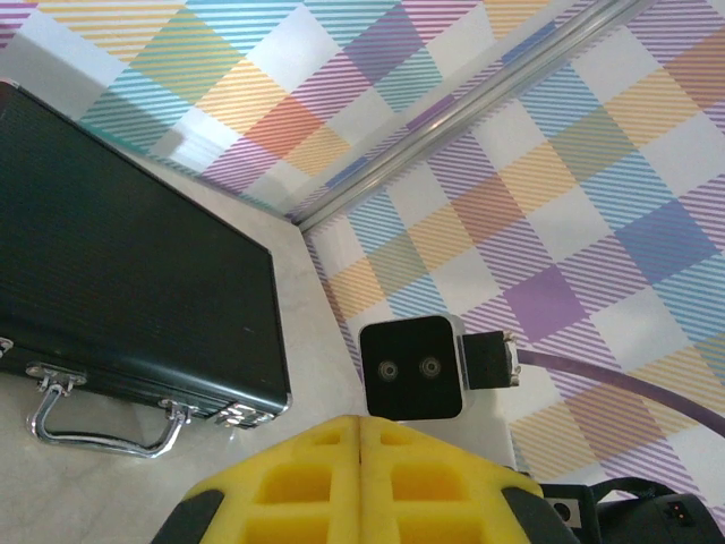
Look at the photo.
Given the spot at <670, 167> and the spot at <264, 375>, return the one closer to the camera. the spot at <264, 375>
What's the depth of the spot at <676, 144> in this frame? 61.3 cm
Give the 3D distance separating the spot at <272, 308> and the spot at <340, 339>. 26.7 cm
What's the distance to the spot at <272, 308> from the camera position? 47.1 cm
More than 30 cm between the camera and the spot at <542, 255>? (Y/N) Y
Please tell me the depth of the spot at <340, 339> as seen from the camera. 72.2 cm
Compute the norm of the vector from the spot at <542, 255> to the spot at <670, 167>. 20.6 cm
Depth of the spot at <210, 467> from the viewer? 38.3 cm
